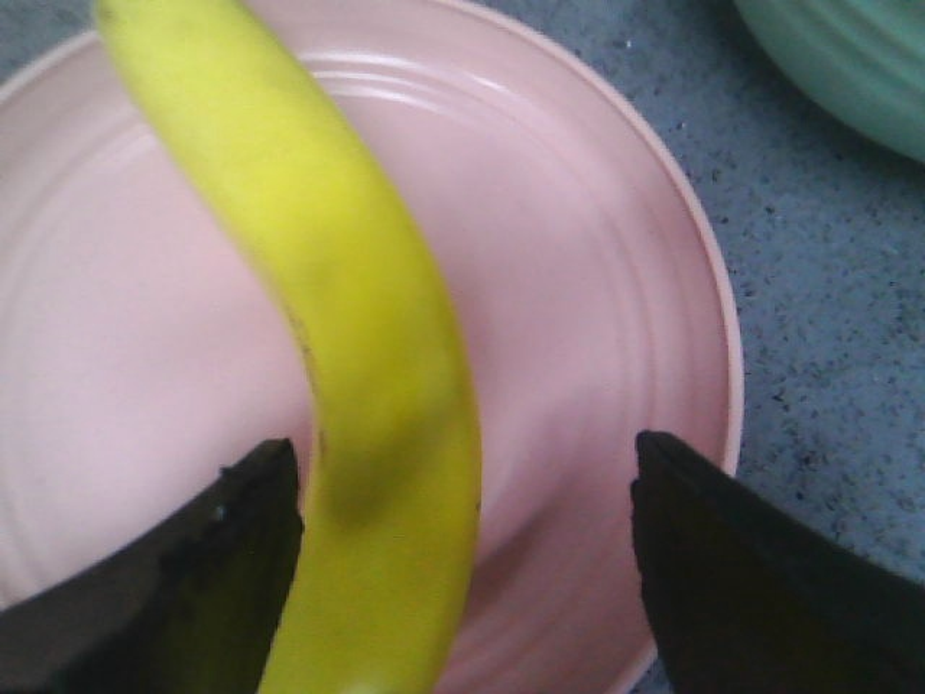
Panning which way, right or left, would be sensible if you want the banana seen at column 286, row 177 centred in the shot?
left
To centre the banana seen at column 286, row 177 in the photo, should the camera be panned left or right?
left
